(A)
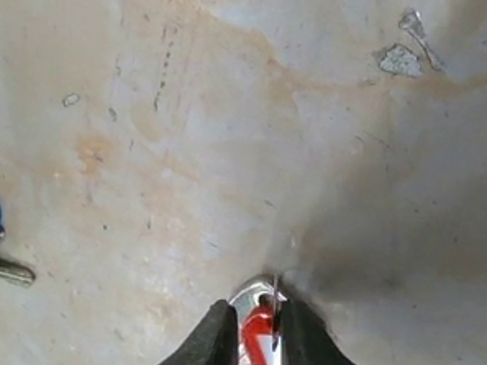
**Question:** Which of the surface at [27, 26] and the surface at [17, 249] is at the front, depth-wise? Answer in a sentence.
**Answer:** Of the surface at [27, 26] and the surface at [17, 249], the camera is closer to the surface at [27, 26].

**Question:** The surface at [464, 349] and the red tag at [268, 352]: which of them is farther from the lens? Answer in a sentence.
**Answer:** Between the surface at [464, 349] and the red tag at [268, 352], the greater distance from the camera belongs to the red tag at [268, 352].

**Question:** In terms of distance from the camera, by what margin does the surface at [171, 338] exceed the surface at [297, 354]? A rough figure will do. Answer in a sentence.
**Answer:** How much farther the surface at [171, 338] is than the surface at [297, 354] from the camera: 3 in.

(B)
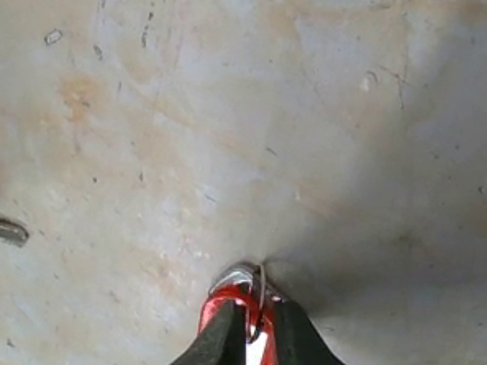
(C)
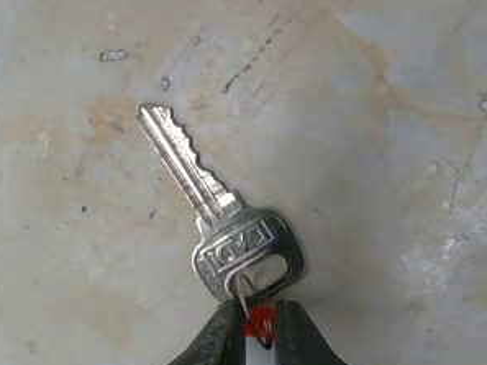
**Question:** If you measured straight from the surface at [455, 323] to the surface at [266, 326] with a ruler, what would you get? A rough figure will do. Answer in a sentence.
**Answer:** The actual distance between the surface at [455, 323] and the surface at [266, 326] is close to 2 in.

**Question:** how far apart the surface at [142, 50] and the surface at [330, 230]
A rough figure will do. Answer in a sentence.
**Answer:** A straight line from the surface at [142, 50] to the surface at [330, 230] would be 2 in long.

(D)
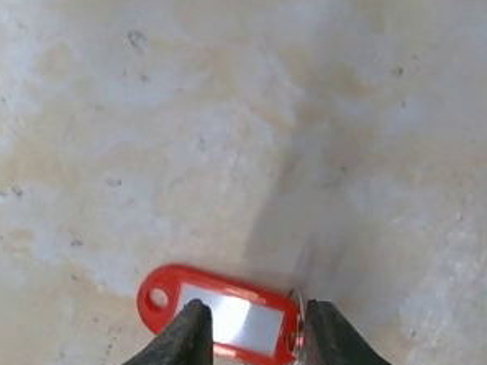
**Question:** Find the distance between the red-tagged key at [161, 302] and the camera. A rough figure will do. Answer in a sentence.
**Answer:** The z-distance from the camera to the red-tagged key at [161, 302] is 7 in.

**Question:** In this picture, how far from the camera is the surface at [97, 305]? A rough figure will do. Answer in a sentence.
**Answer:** The camera is separated from the surface at [97, 305] by 7 in.

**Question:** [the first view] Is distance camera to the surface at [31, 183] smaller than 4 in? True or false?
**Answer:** False.

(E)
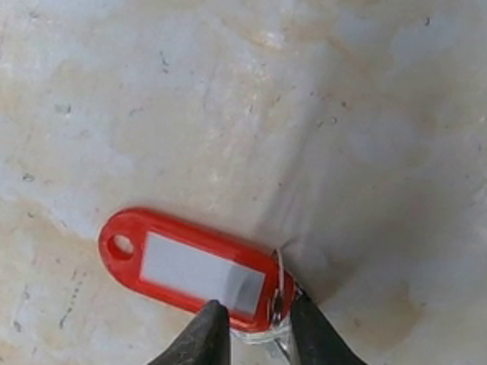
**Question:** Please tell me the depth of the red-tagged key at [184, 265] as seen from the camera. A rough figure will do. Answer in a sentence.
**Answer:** Seen from the camera, the red-tagged key at [184, 265] lies at a depth of 6 in.

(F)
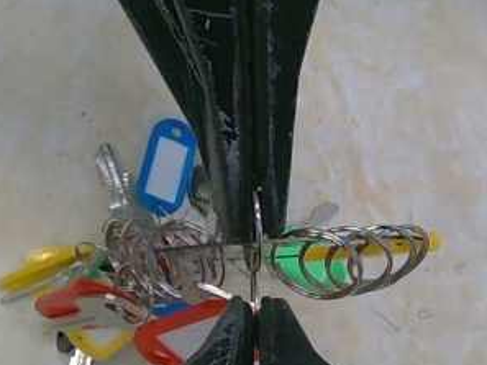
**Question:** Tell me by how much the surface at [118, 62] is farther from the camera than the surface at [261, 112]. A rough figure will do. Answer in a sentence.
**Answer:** From the camera, the surface at [118, 62] is more distant than the surface at [261, 112] by 7 in.

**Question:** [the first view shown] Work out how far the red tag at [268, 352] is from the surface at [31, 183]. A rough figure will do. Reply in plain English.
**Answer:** Straight-line distance, the red tag at [268, 352] to the surface at [31, 183]: 3 in.

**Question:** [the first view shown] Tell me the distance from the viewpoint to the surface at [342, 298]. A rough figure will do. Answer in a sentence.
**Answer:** From where the picture was taken, the surface at [342, 298] is about 6 in away.

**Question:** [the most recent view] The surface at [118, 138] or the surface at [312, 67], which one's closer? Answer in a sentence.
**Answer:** Comparing the surface at [312, 67] and the surface at [118, 138], the smaller distance from the camera belongs to the surface at [118, 138].

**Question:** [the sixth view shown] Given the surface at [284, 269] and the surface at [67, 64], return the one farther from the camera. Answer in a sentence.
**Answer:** Of the pair the surface at [284, 269] and the surface at [67, 64], the one farther out is the surface at [67, 64].

